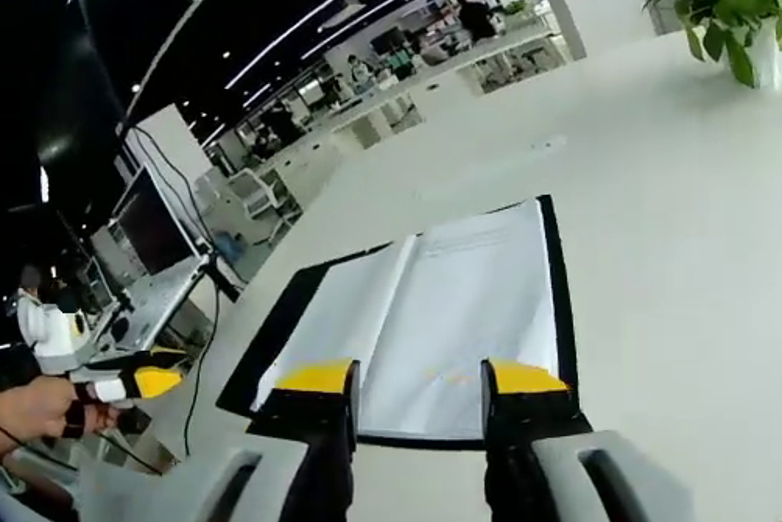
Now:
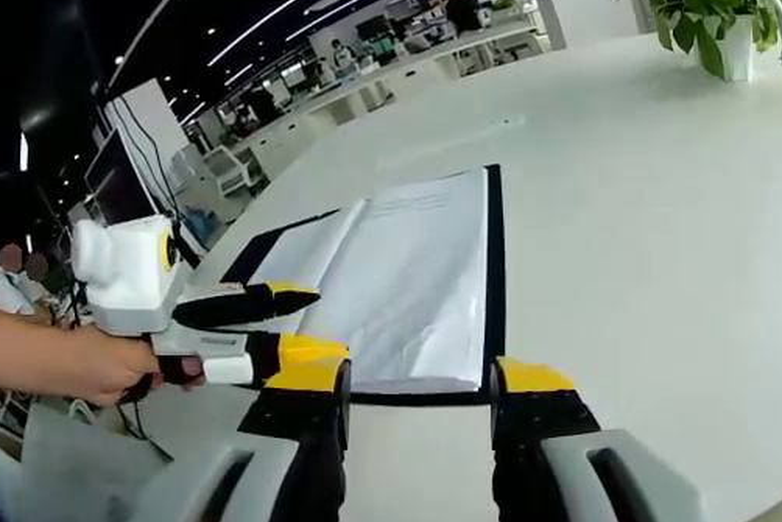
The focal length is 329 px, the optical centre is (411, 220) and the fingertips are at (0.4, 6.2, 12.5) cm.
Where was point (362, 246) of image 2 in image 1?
[422, 288]
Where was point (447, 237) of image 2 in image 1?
[510, 279]
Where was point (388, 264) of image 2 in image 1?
[456, 308]
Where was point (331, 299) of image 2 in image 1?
[397, 347]
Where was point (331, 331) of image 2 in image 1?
[402, 381]
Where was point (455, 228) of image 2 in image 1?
[516, 268]
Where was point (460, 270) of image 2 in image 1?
[529, 317]
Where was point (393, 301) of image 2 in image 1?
[464, 350]
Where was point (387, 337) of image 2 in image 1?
[463, 388]
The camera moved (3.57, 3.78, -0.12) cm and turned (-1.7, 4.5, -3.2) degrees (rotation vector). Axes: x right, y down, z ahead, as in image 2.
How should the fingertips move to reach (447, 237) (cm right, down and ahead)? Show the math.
Same point in image 1: (510, 279)
Lens distortion: too large to triangulate
Estimated depth ≈ 33.0 cm
Right of the camera = (x − centre x) × depth / focal length = (447 − 411) × 33.0 / 329 = 3.6 cm
Down from the camera = (y − centre y) × depth / focal length = (237 − 220) × 33.0 / 329 = 1.7 cm
From the fingertips = (right, down, depth) − fingertips = (3.6, 1.7, 33.0) − (0.4, 6.2, 12.5) = (3.2, -4.5, 20.5) cm
Between the fingers? no
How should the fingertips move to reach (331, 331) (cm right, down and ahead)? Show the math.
Same point in image 1: (402, 381)
Lens distortion: too large to triangulate
Estimated depth ≈ 28.1 cm
Right of the camera ≈ -7.3 cm
Down from the camera ≈ 10.1 cm
From the fingertips = (right, down, depth) − fingertips = (-7.3, 10.1, 28.1) − (0.4, 6.2, 12.5) = (-7.7, 3.9, 15.6) cm
Between the fingers? no
